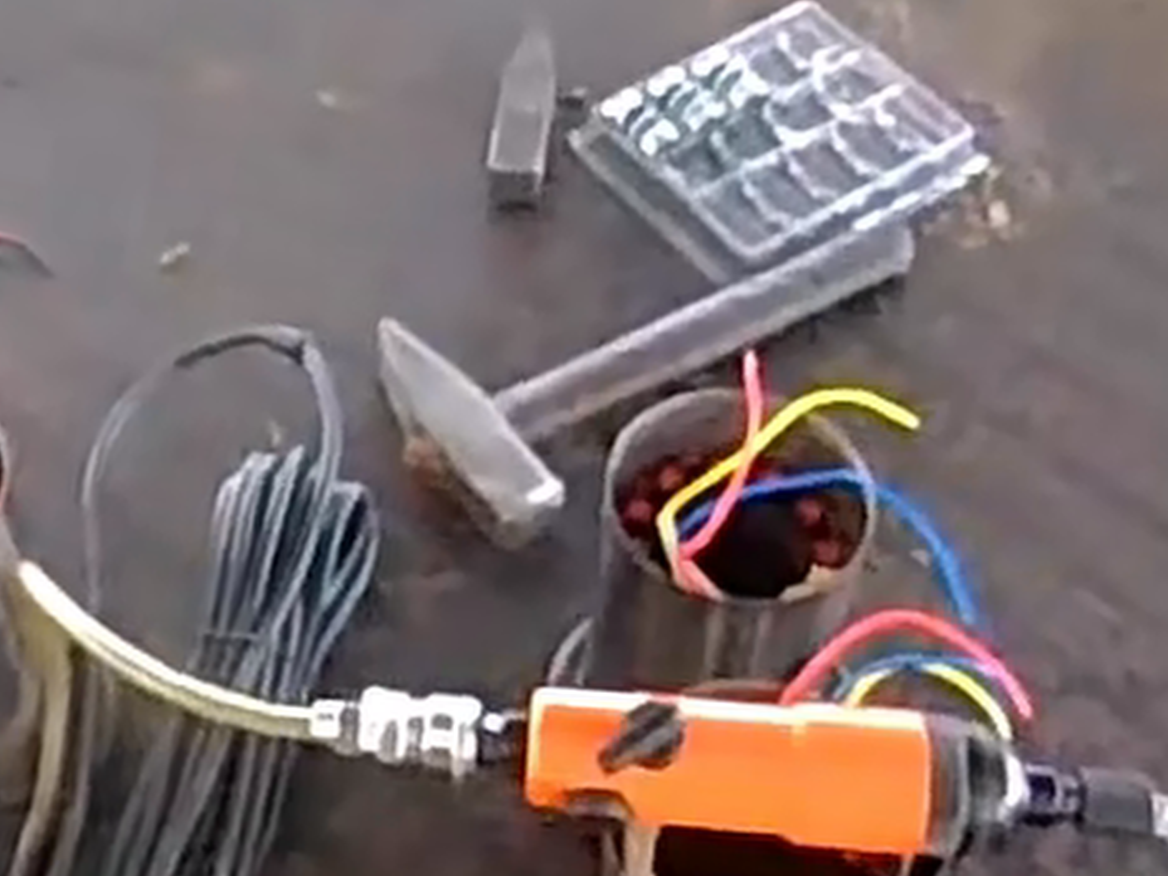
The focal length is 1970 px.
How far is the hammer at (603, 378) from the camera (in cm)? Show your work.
Edges: (378, 368), (911, 267)
Physical size across the view ≈ 26.3 cm
Apparent size = √((911 − 378)² + (368 − 267)²) = 542 px
Distance from the camera = focal length × physical size / apparent size = 1970 × 26.3 / 542 = 95.6 cm
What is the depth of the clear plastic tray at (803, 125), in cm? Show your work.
Edges: (570, 135), (987, 169)
Physical size across the view ≈ 22.2 cm
Apparent size = √((987 − 570)² + (169 − 135)²) = 418 px
Distance from the camera = focal length × physical size / apparent size = 1970 × 22.2 / 418 = 104.6 cm
